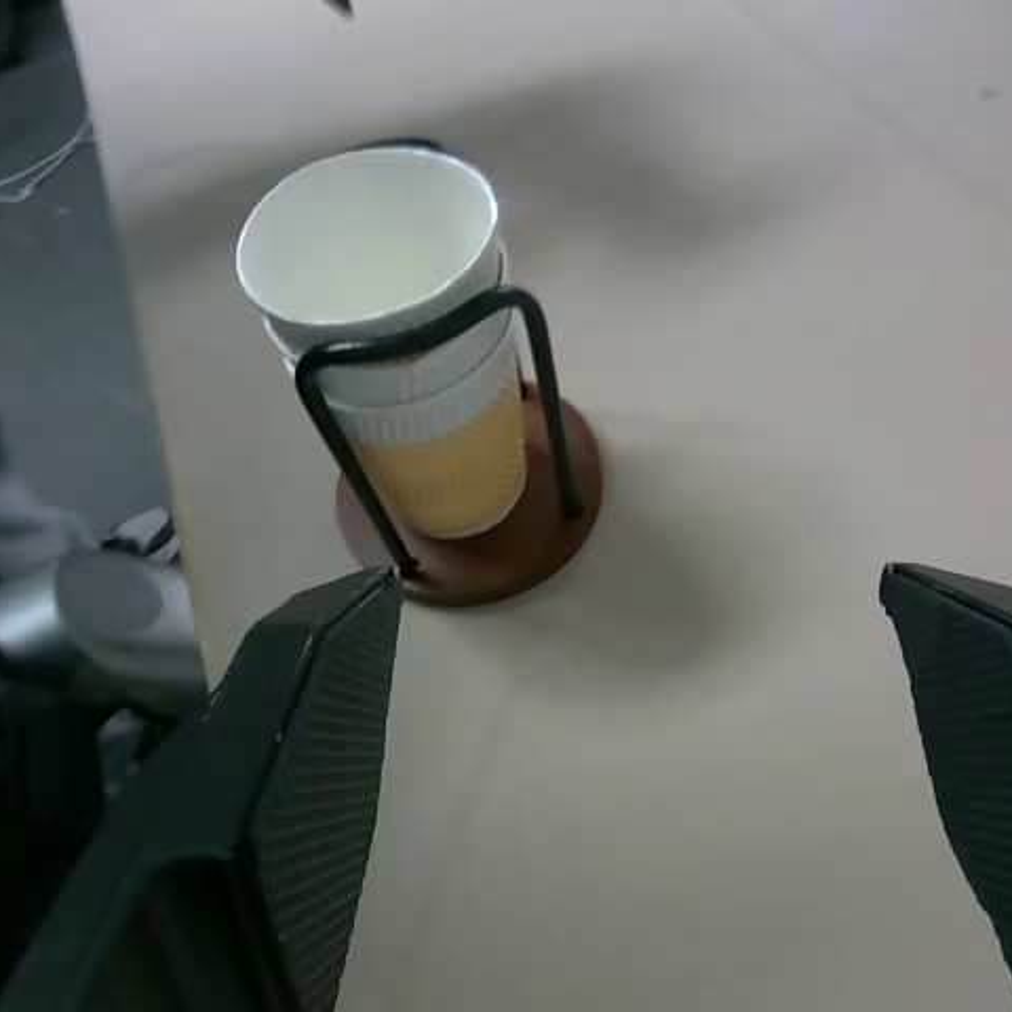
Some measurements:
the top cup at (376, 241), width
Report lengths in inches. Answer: 2.6 in
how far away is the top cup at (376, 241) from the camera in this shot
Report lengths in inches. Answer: 8.7 in
